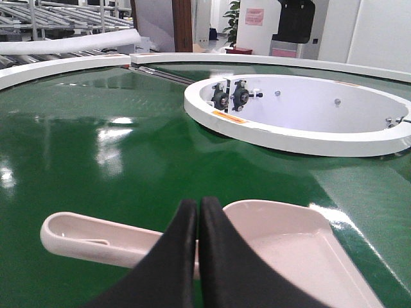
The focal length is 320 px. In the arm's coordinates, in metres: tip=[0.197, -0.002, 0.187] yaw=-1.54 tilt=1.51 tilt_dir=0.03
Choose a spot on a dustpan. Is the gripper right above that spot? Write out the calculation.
Dustpan: at (283, 250)
Where the gripper would land: (194, 279)
Error right in the image ≈ 0.104 m
Error up in the image ≈ 0.165 m
Image right, in the arm's axes = (cos(yaw), sin(yaw)) = (cos(-1.54), sin(-1.54)) = (0.031, -1.000)
Image up, in the arm's axes = (-sin(yaw), cos(yaw)) = (1.000, 0.031)
Move = error right × image right + error up × image up = 0.104 × (0.031, -1.000) + 0.165 × (1.000, 0.031) = (0.168, -0.099) m
New position = tip + move = (0.197, -0.002) + (0.168, -0.099) = (0.365, -0.101) m
Distance to move = √(0.168² + (-0.099)²) = 0.195 m
Lined up (within 0.02 m)? 0.195 ≥ 0.02, so no
